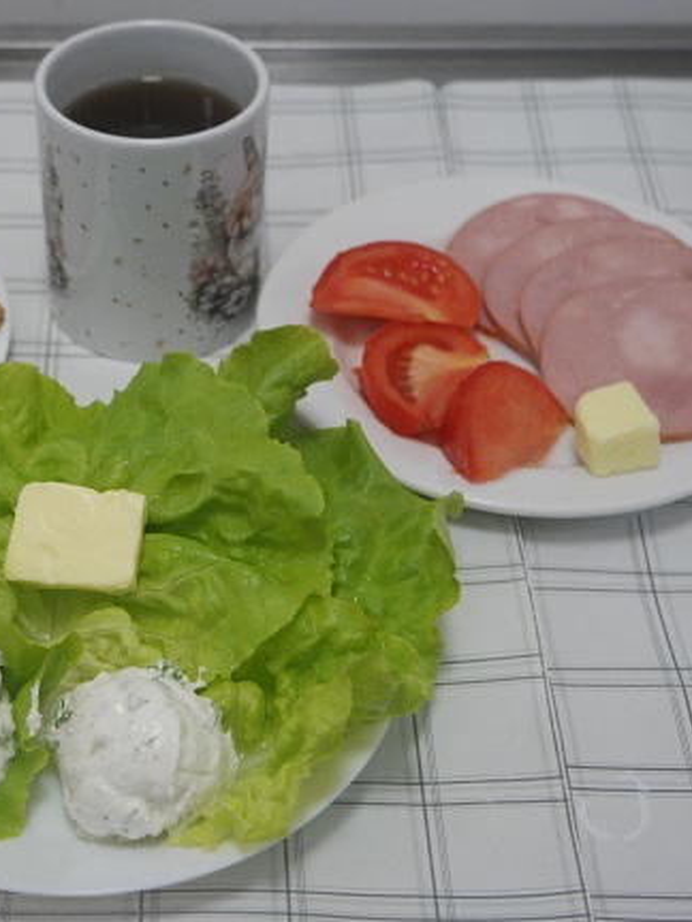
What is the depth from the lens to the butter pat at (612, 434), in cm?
57.4
